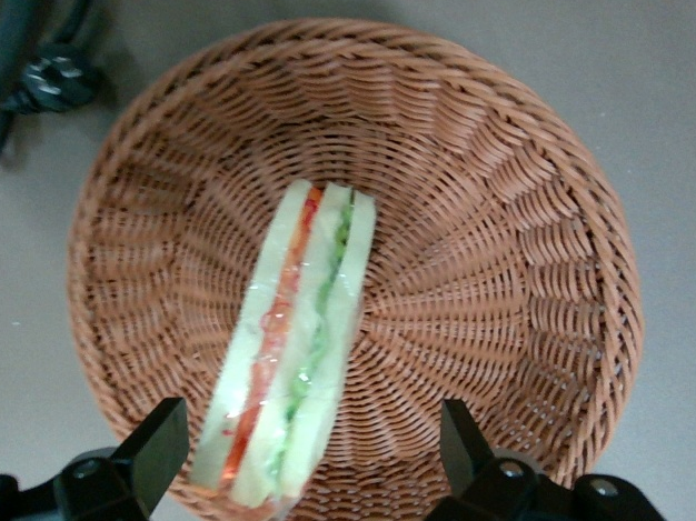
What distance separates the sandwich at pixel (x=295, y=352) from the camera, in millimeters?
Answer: 177 mm.
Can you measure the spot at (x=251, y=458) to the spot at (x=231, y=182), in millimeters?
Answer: 154 mm.
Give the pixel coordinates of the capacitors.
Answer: Not found.
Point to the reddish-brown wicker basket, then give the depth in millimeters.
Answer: (x=515, y=272), 232 mm
